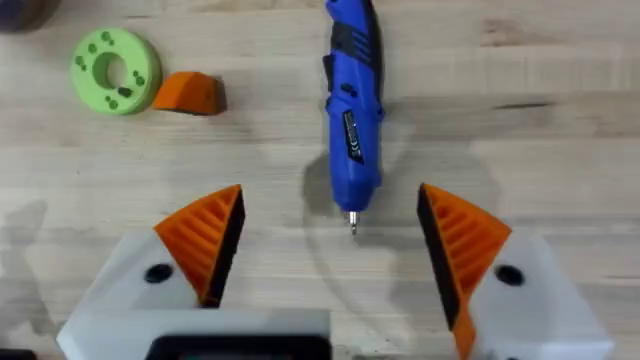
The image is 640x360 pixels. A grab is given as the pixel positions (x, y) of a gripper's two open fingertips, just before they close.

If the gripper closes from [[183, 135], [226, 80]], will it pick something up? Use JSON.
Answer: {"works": false, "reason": "slips"}

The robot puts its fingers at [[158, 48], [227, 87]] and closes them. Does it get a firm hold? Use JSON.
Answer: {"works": false, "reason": "slips"}

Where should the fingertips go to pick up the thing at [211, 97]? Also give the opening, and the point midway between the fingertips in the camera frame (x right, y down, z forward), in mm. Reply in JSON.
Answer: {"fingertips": [[157, 58], [208, 127]], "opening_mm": 77, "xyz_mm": [-128, -73, 330]}

